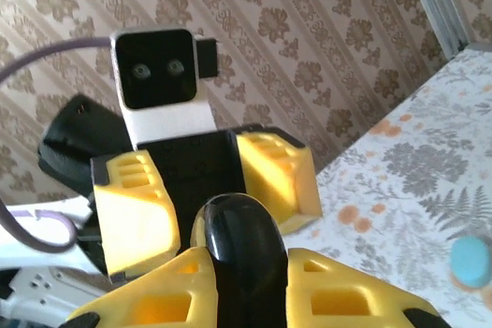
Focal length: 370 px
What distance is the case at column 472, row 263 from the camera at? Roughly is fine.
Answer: 43 cm
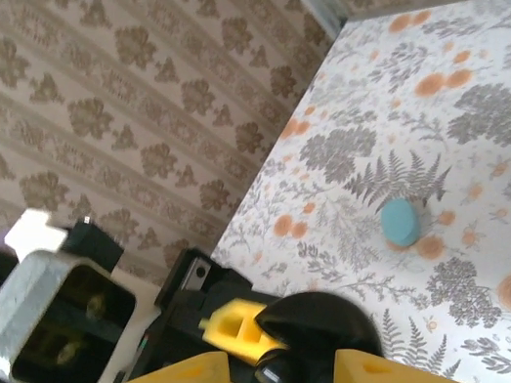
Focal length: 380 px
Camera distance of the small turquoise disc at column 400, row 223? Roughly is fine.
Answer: 46 cm
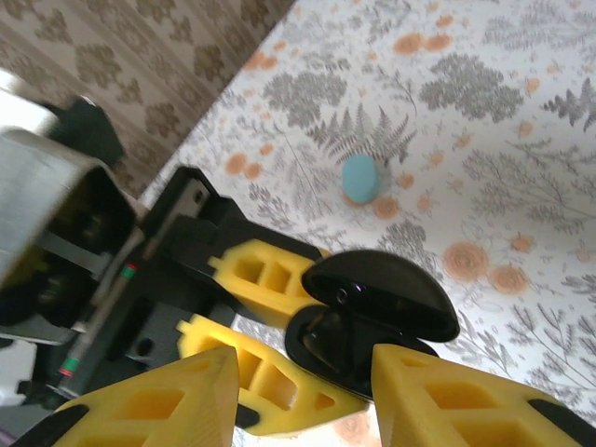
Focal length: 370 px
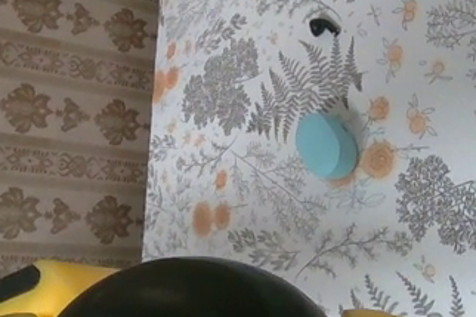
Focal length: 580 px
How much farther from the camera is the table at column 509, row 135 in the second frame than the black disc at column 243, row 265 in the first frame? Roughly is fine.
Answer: 36 cm
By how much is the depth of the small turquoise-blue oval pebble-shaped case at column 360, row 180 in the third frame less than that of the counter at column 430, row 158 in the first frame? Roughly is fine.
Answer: 19 cm
